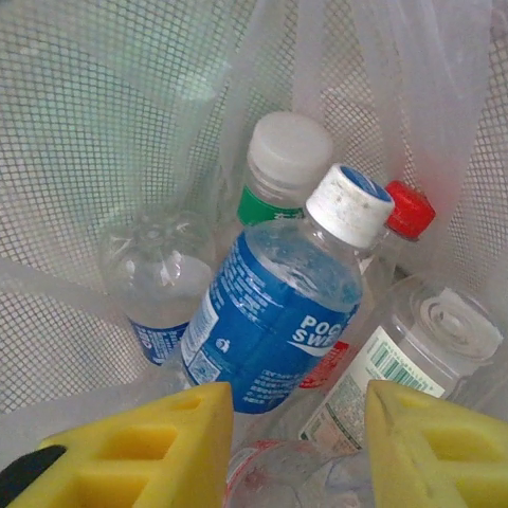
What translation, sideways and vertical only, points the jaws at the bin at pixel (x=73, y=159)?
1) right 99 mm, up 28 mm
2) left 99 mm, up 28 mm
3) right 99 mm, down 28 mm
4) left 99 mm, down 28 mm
2
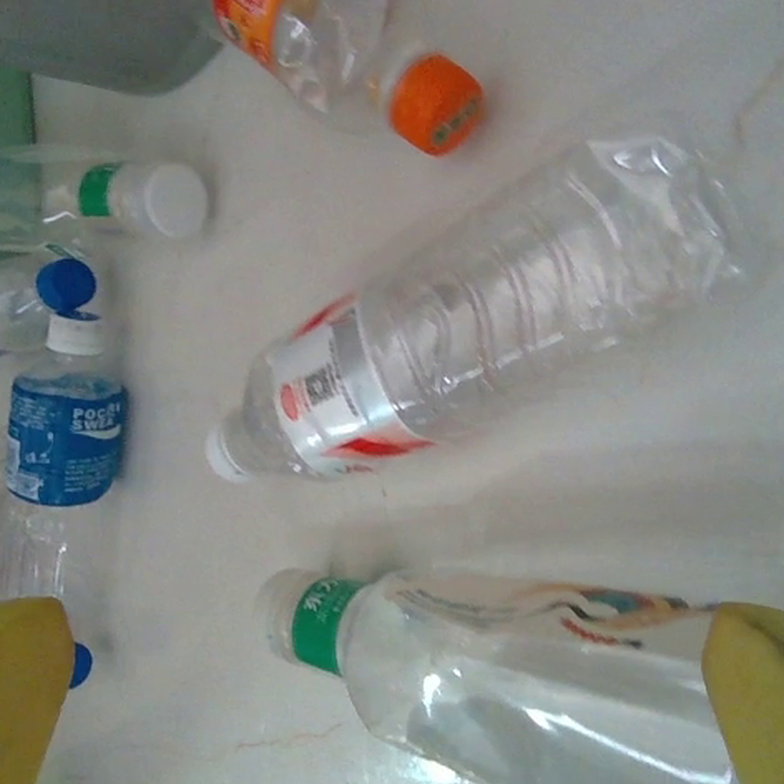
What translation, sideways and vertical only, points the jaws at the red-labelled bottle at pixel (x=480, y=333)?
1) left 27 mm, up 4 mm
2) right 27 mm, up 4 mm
2
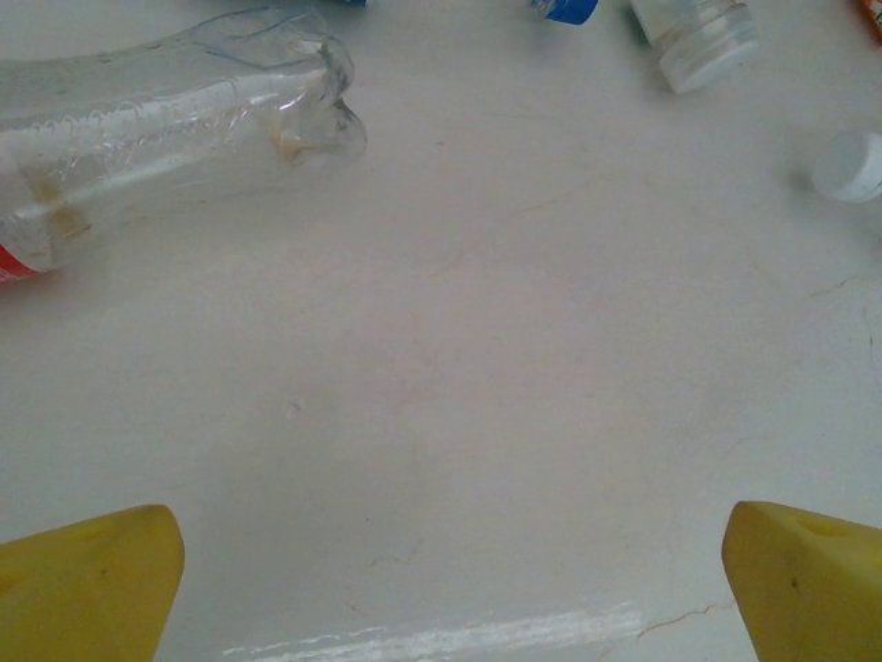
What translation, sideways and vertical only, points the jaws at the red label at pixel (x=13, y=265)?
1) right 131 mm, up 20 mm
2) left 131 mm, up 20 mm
2
